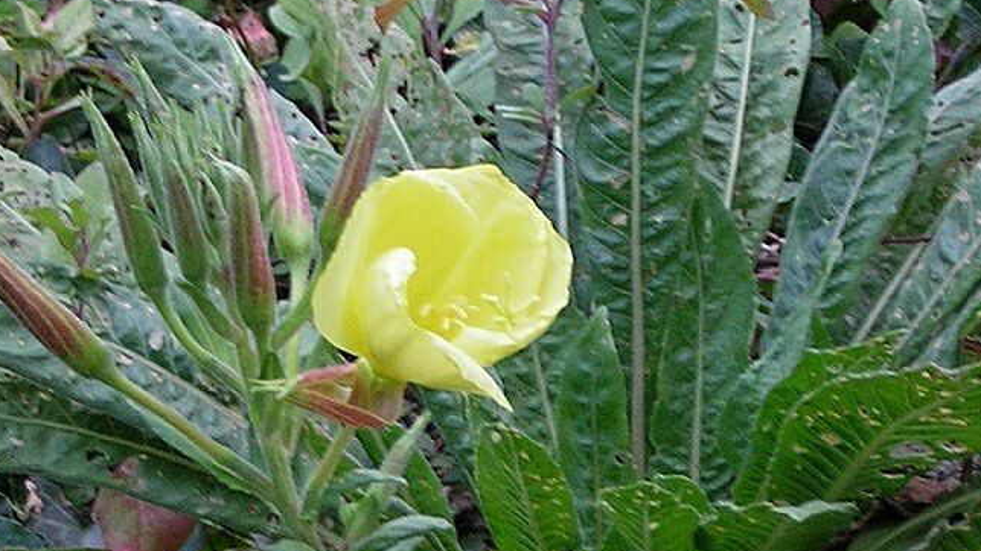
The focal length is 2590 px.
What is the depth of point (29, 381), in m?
0.707
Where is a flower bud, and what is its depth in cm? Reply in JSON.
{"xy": [274, 168], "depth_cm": 58.6}
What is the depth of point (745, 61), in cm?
78.4
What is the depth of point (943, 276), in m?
0.736
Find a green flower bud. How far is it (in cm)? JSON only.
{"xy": [130, 209], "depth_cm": 57.0}
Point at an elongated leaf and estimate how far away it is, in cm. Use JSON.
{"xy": [37, 439], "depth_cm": 70.2}
